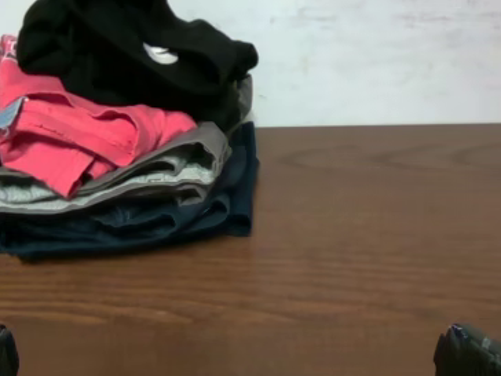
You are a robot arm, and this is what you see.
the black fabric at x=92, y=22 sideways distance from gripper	left by 4.0 inches
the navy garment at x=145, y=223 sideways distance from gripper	left by 2.6 inches
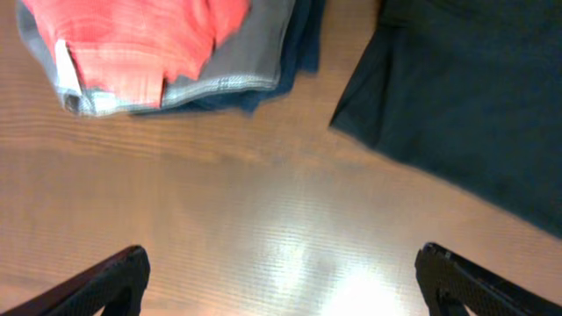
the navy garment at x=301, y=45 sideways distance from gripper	right by 0.7 inches
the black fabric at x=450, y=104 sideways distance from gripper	right by 6.7 inches
